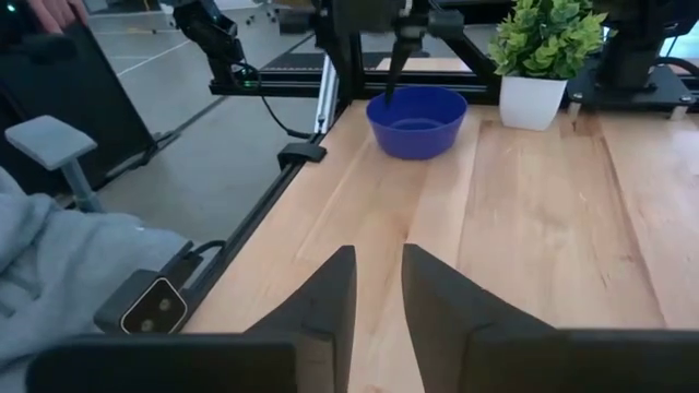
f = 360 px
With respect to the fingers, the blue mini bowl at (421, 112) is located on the right.
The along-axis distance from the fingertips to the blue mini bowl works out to fifteen inches.
